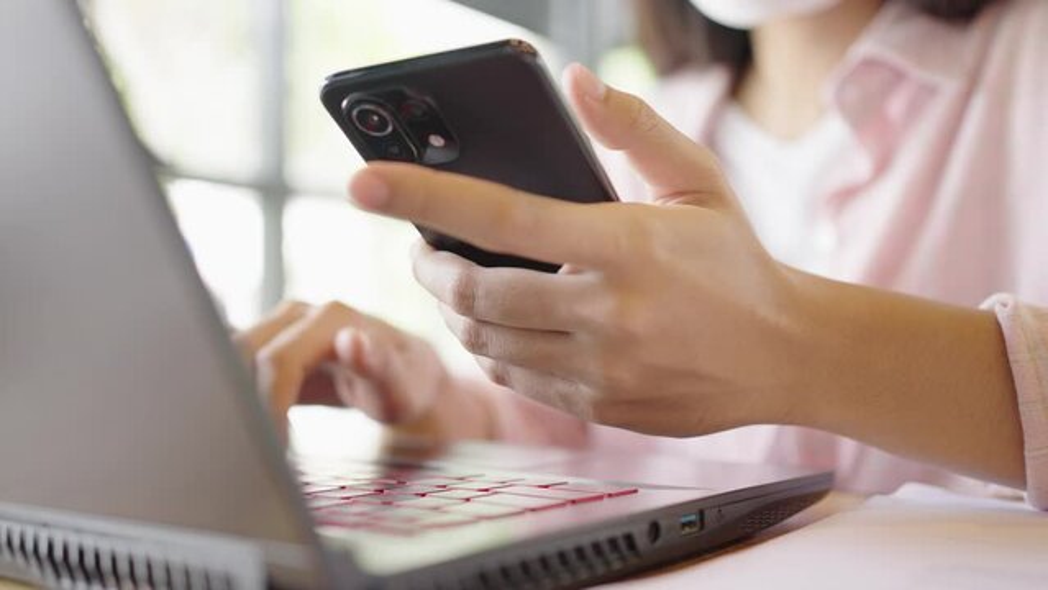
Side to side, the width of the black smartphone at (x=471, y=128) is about 6.9 centimetres.
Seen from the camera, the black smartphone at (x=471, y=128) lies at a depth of 51.4 centimetres.
